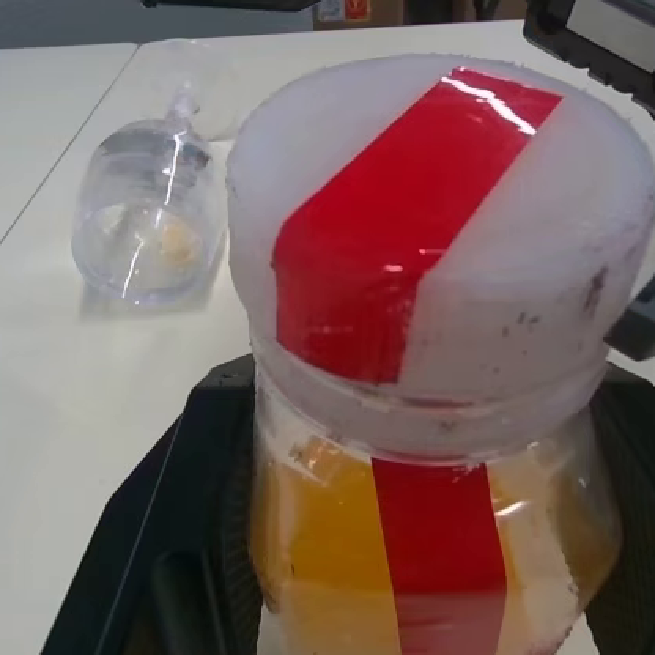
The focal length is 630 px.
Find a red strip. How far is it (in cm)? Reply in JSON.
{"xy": [440, 536], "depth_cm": 6.1}
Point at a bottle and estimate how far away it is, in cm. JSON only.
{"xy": [443, 213], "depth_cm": 5.7}
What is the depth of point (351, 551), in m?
0.06
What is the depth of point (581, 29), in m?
0.11
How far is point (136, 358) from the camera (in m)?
0.27
